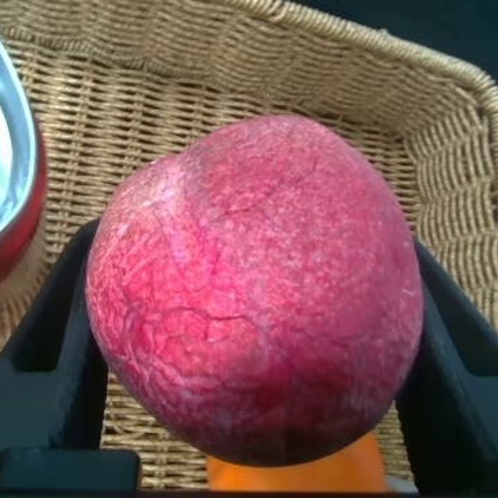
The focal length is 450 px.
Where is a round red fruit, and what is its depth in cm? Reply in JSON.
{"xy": [253, 278], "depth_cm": 7.2}
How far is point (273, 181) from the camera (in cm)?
8.1
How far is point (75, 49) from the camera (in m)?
0.234
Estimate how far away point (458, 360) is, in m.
0.085
